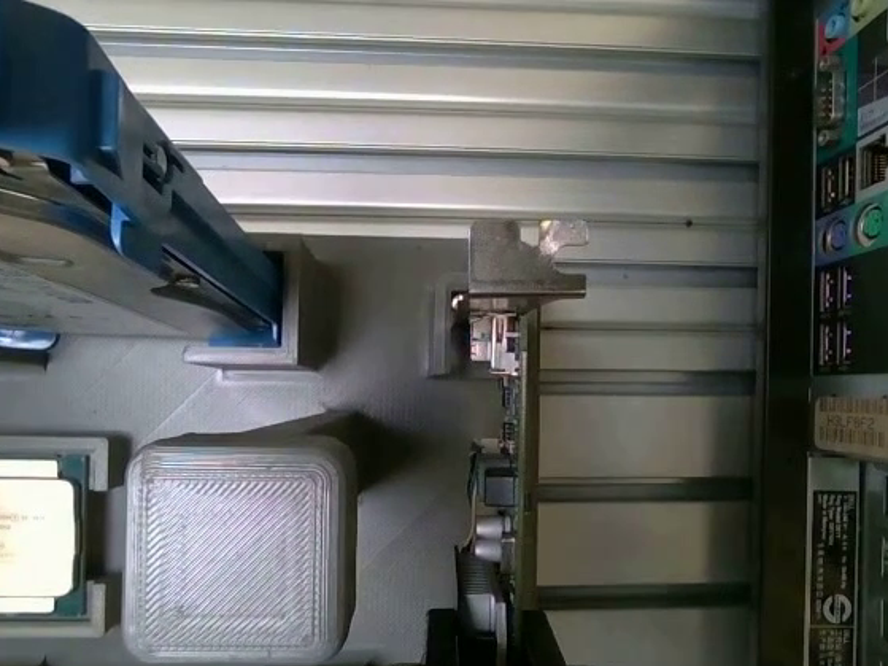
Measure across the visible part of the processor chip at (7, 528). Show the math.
True size ≈ 3.7 cm
Endpoints: (7, 479), (7, 596)
Apparent size = 596 − 479 = 117 px
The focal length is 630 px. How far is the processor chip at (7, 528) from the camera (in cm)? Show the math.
Distance = focal length × true size ÷ apparent size = 630 × 3.7 ÷ 117 = 19.9 cm
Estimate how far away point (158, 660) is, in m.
0.08
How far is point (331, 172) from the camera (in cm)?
22.7
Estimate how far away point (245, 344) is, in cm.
18.8
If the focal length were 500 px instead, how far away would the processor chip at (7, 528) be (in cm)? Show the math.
Distance = focal length × true size ÷ apparent size = 500 × 3.7 ÷ 117 = 15.8 cm
